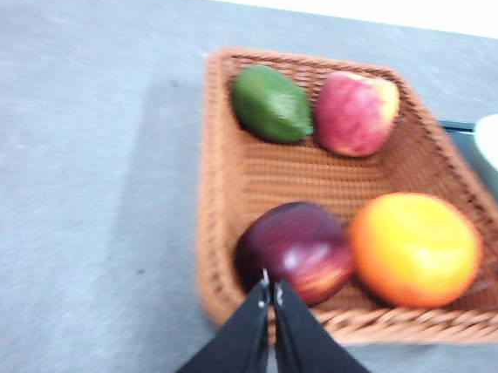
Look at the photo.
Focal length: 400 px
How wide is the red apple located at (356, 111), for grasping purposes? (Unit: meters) 0.07 m
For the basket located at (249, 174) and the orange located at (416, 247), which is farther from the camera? The basket
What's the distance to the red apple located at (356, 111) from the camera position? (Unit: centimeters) 33 cm
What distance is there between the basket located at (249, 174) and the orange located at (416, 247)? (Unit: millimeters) 156 mm
